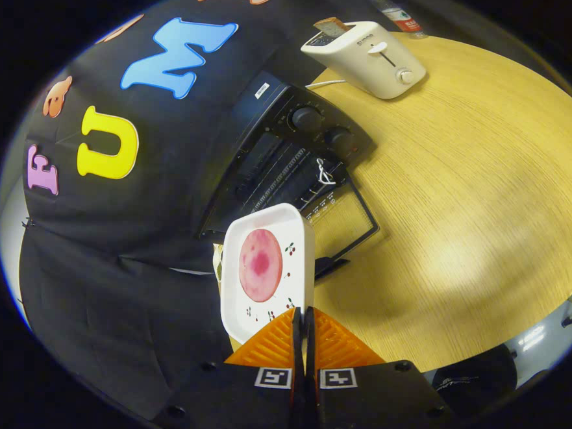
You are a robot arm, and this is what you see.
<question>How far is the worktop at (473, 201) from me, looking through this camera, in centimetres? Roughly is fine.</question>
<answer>16 centimetres</answer>
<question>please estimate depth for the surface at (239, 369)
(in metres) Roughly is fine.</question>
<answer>0.06 metres</answer>
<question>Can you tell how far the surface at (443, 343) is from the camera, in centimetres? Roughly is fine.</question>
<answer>13 centimetres</answer>
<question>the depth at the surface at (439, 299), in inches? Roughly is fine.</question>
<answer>6 inches</answer>
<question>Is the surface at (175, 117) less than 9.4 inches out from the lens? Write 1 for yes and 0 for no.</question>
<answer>0</answer>
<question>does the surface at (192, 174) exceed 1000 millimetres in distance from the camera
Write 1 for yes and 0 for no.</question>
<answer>0</answer>
